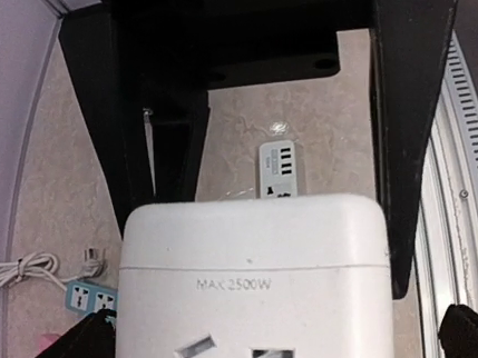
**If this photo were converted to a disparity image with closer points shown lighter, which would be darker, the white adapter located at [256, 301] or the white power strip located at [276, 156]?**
the white power strip

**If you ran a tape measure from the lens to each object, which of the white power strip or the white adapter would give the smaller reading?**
the white adapter

